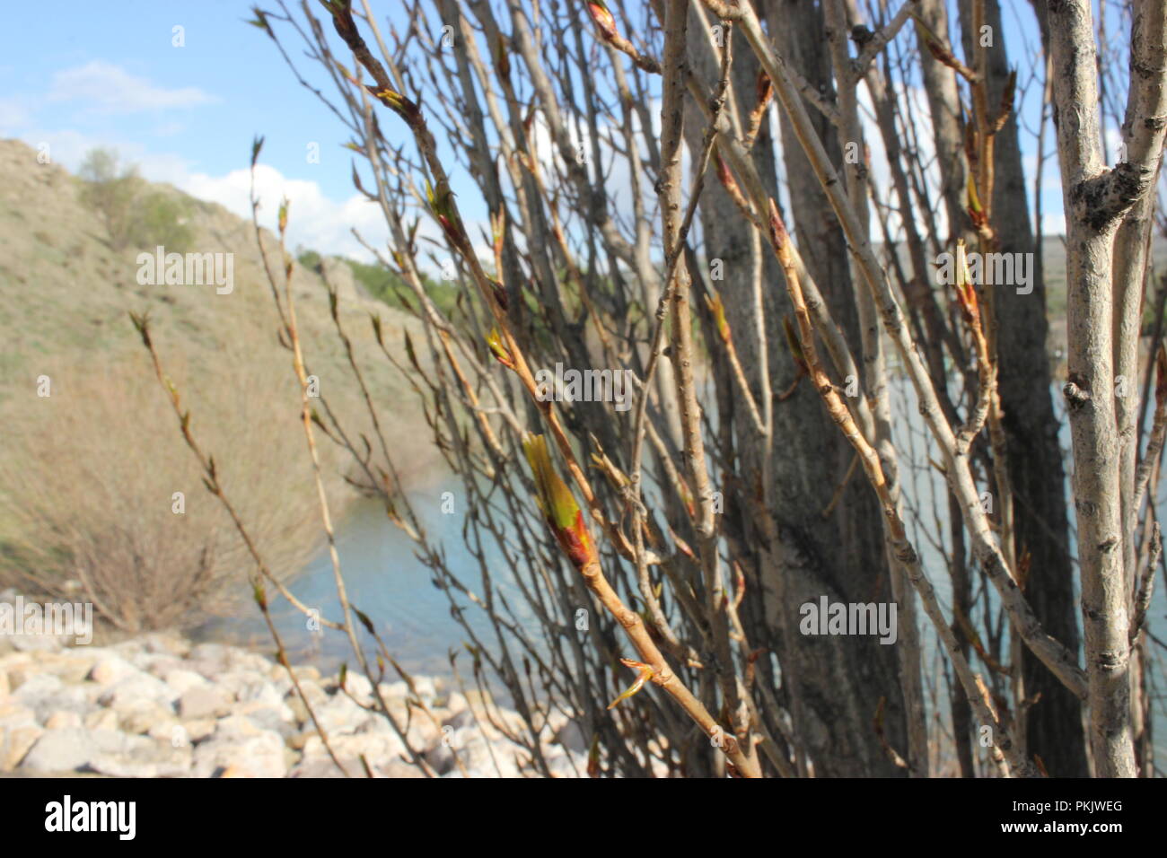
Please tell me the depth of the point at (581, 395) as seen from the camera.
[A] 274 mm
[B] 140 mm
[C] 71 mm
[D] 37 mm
[A]
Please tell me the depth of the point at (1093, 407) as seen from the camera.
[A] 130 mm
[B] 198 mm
[B]
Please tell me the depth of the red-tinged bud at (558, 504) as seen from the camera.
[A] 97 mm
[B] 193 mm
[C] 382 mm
[B]
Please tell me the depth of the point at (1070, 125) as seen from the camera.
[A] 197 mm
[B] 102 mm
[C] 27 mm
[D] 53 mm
[A]
